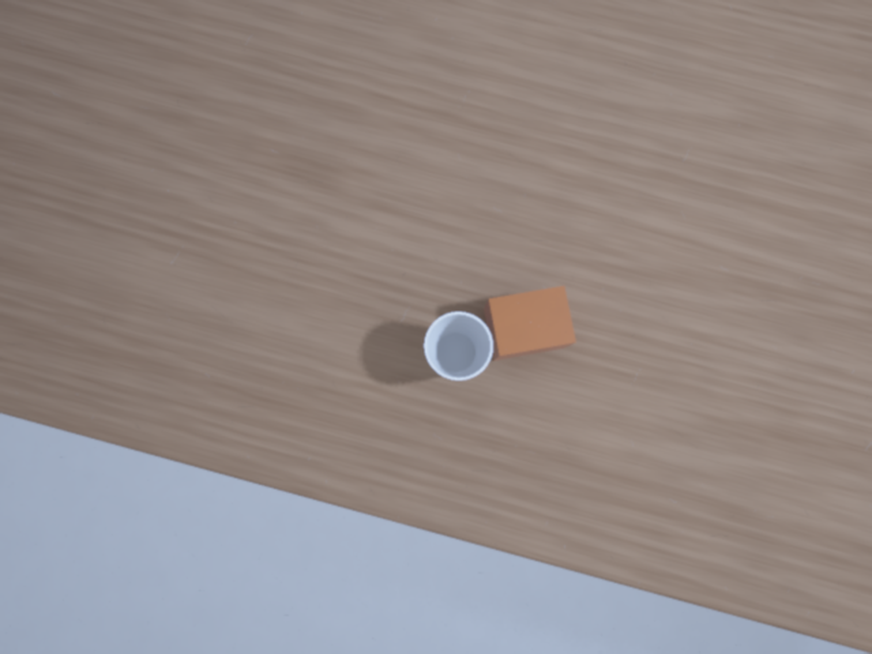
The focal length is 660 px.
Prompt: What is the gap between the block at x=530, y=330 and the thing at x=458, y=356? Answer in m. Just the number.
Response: 0.005

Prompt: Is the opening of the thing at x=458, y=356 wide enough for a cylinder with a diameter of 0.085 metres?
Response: no

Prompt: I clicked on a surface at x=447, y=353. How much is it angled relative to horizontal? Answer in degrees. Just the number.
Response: 0

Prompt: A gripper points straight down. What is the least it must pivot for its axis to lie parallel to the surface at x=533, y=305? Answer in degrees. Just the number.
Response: 90

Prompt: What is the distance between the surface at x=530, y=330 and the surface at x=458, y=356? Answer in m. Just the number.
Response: 0.062

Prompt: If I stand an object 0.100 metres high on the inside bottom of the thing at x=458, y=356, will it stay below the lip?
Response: no

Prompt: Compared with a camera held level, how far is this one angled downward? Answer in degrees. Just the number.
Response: 83

